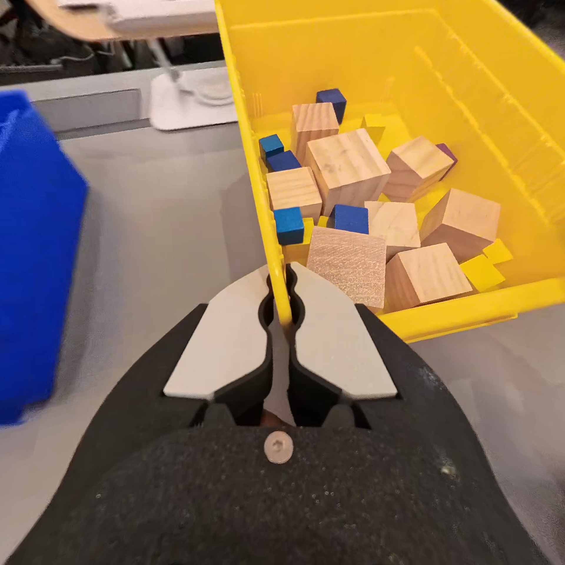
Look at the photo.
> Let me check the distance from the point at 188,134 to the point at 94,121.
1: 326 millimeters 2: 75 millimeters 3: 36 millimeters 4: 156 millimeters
4
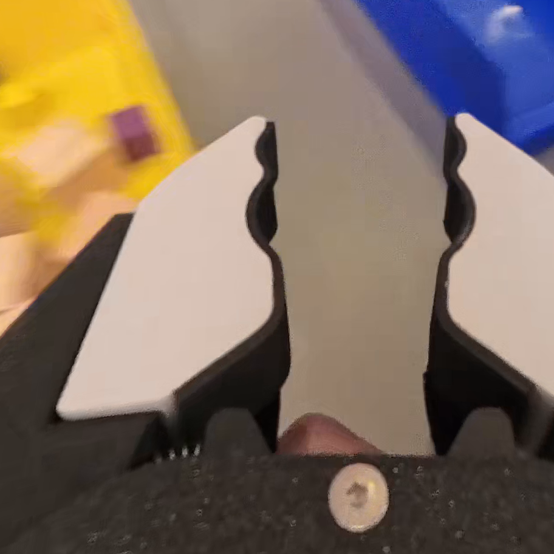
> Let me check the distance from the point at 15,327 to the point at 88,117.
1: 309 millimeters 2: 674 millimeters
1
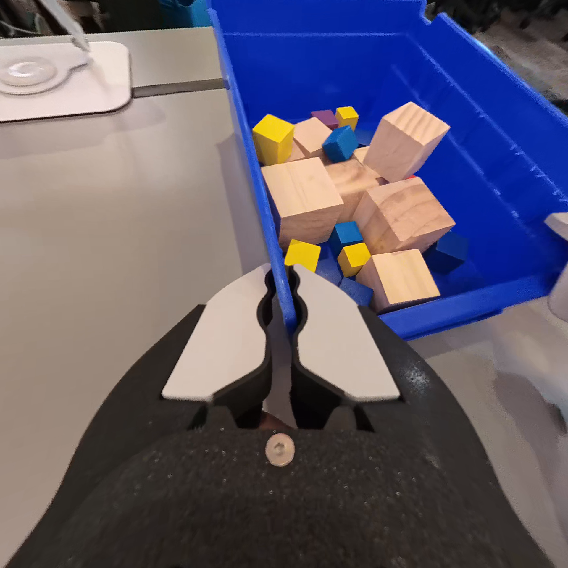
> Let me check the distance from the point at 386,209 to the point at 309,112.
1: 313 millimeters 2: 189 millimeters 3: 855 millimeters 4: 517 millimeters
2
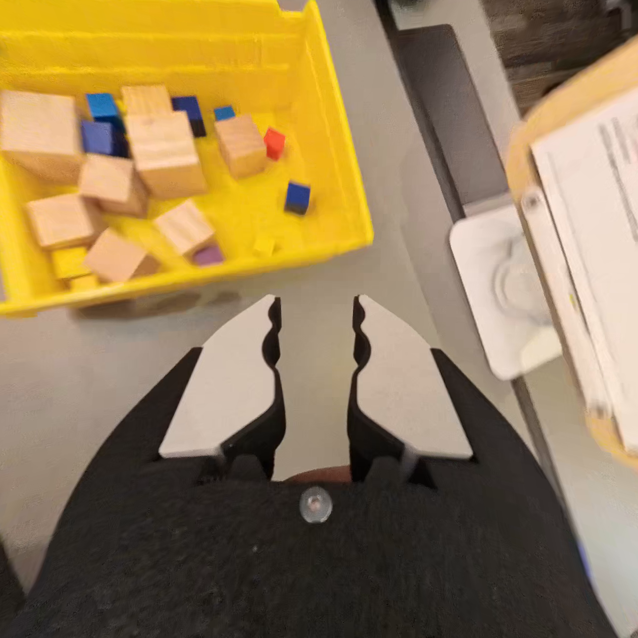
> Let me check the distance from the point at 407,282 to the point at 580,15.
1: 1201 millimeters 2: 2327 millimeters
2
